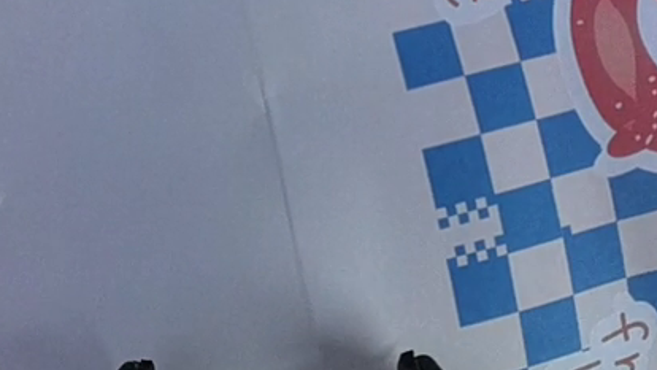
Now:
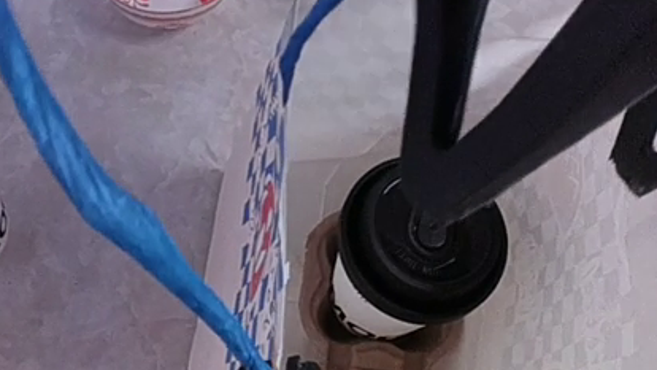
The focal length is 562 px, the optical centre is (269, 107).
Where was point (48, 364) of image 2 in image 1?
out of view
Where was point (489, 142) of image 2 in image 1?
on the gripper
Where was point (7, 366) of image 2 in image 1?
out of view
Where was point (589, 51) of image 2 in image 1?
on the gripper
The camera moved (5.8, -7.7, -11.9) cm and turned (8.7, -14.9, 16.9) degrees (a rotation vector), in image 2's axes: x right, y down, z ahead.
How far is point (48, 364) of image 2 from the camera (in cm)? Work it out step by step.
In image 1: out of view, so can't triangulate
Depth ~ 32.4 cm
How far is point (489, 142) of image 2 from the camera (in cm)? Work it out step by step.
In image 1: it moves with the camera, so can't triangulate
Depth ~ 9.3 cm
